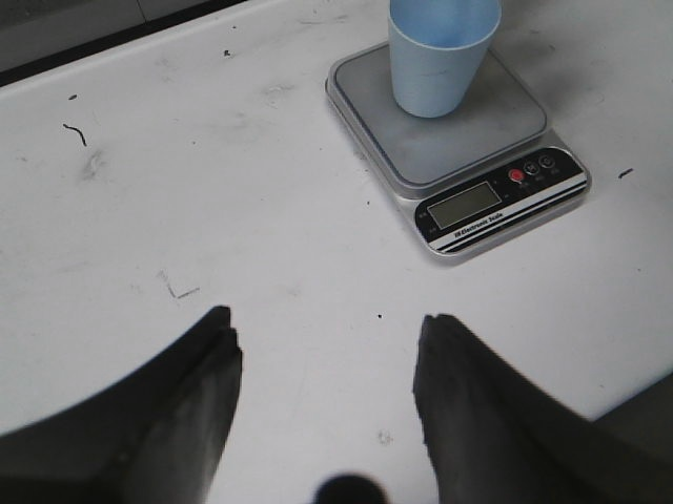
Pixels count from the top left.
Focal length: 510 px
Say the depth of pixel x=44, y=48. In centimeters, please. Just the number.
48.9
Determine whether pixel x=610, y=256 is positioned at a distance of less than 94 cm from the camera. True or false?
True
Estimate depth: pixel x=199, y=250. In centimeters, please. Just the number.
40.3
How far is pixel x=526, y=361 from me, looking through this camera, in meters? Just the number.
0.357
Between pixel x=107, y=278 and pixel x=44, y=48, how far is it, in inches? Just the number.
9.9
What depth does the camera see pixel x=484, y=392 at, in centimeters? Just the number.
8.8
